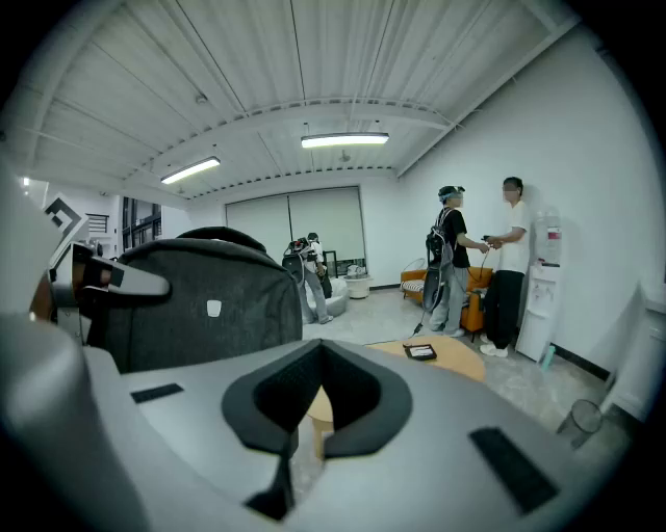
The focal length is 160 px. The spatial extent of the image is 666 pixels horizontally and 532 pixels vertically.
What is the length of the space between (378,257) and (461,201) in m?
2.22

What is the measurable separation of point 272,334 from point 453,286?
5.457 feet

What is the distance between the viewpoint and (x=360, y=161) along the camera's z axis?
9.311ft

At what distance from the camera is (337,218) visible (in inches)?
137.89

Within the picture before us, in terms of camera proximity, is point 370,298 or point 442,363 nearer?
point 442,363

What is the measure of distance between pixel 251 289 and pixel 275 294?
37mm

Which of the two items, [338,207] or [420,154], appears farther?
[338,207]

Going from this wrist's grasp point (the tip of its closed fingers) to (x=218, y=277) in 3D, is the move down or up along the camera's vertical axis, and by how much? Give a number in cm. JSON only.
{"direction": "up", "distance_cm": 3.7}

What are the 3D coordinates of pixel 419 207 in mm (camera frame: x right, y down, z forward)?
(1819, -1147, 2698)

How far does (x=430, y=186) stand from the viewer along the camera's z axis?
2.27 metres

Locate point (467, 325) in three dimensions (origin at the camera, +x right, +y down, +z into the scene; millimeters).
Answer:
(1391, 588, 1188)

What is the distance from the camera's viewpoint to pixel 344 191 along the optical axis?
3.45 m

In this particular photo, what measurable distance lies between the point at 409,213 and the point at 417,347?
10.309 feet

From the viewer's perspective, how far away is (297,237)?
3539 millimetres

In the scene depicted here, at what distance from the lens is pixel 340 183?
3.29 m

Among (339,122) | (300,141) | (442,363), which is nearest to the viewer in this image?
(442,363)

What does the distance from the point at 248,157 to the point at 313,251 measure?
6.731ft

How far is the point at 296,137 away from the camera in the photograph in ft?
6.32

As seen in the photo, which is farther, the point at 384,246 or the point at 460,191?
the point at 384,246

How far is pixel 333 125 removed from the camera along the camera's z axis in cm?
171.9

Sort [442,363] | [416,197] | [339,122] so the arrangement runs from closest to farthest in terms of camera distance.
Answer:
[442,363]
[339,122]
[416,197]

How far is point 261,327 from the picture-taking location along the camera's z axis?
20.6 cm

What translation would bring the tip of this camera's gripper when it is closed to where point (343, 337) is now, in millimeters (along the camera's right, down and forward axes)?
(212, 777, 1630)

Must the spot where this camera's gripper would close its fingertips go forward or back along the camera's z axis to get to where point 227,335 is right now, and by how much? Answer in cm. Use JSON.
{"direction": "forward", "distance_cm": 7.0}

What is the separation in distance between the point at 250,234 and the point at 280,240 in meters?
0.78

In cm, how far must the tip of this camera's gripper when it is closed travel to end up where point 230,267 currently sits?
16.2

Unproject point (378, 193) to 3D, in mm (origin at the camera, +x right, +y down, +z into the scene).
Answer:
(1168, -1632, 3267)
